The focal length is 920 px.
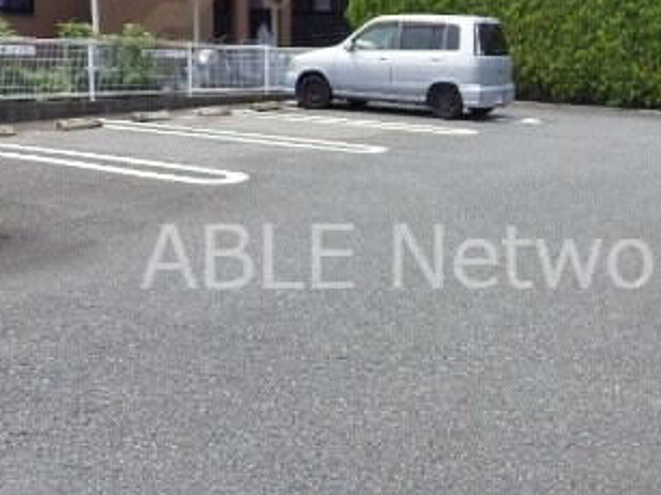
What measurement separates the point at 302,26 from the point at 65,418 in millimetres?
28280

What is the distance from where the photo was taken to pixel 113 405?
3.59 meters

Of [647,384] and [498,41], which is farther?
[498,41]

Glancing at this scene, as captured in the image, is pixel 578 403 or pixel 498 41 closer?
pixel 578 403

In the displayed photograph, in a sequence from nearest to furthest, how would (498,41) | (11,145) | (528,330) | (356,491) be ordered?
1. (356,491)
2. (528,330)
3. (11,145)
4. (498,41)

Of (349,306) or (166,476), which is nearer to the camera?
(166,476)

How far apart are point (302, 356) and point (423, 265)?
1.64 m

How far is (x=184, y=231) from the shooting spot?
21.2 feet

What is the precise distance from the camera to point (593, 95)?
16.9m

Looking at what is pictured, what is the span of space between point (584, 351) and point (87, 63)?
10.9 m

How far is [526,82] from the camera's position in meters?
17.7

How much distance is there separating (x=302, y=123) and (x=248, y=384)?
9785 mm

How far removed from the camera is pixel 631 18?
16.1 m

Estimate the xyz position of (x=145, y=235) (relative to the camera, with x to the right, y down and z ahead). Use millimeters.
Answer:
(-1217, -78, 6351)

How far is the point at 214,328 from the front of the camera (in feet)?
14.6

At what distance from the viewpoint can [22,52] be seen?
1259 centimetres

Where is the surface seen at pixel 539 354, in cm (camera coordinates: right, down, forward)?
(94, 48, 406)

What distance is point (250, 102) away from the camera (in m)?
16.2

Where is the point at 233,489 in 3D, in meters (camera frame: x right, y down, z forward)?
(-0.30, 0.76, 2.94)

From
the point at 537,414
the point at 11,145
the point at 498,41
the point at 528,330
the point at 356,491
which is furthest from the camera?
the point at 498,41

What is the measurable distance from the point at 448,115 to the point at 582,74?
4.16 metres

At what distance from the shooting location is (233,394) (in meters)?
3.66

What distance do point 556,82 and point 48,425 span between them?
601 inches
